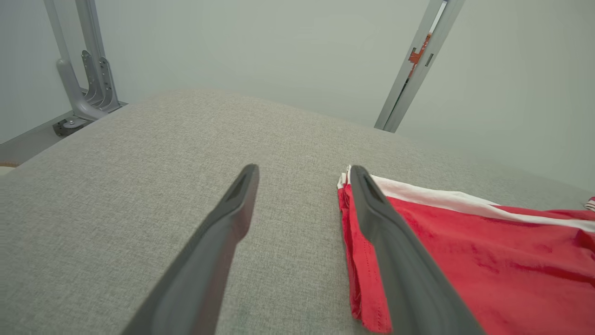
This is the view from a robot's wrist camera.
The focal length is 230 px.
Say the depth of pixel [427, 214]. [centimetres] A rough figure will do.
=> Approximately 25 centimetres.
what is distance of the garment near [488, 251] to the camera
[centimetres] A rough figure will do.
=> The garment near [488, 251] sits about 22 centimetres away.
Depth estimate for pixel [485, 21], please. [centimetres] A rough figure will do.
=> Somewhere near 55 centimetres.
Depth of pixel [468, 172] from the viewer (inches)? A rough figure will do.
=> I'd estimate 15 inches.
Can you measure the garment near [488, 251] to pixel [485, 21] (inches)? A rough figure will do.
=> That's roughly 25 inches.
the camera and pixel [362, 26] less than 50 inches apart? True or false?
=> true
